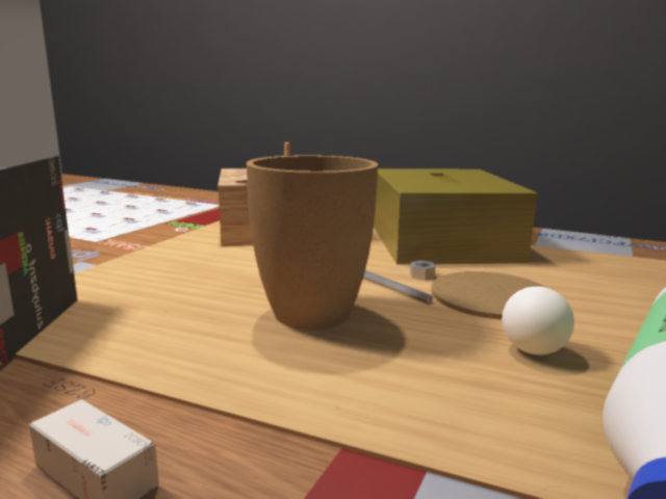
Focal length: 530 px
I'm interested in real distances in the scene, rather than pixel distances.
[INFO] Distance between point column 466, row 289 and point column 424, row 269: 4.2 centimeters
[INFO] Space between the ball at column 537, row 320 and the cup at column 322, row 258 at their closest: 8.9 centimeters
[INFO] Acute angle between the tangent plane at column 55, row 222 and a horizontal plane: 90 deg
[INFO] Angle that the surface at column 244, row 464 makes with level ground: 0 deg
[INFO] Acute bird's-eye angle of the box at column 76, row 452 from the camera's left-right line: 35 deg
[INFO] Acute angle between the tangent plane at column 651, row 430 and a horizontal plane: 55 deg
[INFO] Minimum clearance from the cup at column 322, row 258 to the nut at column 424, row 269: 7.9 centimeters
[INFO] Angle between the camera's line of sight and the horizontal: 16 deg
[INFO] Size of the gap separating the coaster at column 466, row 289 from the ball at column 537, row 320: 2.8 centimeters
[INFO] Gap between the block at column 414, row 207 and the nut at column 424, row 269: 2.0 centimeters
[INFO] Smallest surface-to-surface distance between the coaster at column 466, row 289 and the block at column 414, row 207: 3.2 centimeters
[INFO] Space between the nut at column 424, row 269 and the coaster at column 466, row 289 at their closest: 0.7 centimeters
